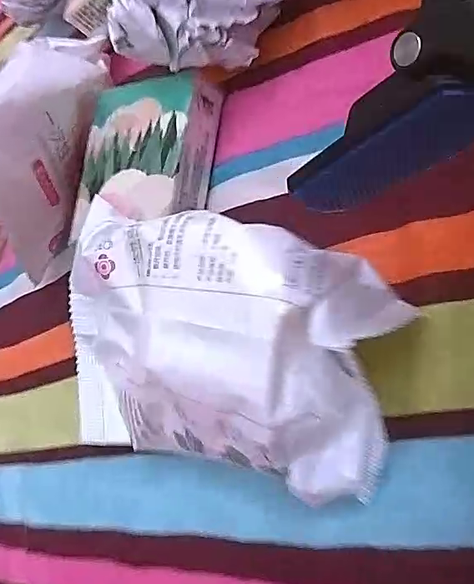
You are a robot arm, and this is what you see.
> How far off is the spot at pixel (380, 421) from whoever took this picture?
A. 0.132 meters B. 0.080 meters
A
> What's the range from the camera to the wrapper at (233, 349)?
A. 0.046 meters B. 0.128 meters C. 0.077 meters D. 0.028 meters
B
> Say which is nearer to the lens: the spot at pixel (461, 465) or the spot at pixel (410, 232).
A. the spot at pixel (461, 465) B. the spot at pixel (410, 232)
A
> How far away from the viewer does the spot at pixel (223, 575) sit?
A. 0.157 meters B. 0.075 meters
A
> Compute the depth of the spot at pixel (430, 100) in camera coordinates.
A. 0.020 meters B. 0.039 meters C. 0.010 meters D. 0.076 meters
D
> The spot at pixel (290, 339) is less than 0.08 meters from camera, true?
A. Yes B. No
B
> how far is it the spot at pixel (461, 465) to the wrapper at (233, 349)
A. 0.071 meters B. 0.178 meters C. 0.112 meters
A
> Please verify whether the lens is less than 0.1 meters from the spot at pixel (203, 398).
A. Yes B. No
B
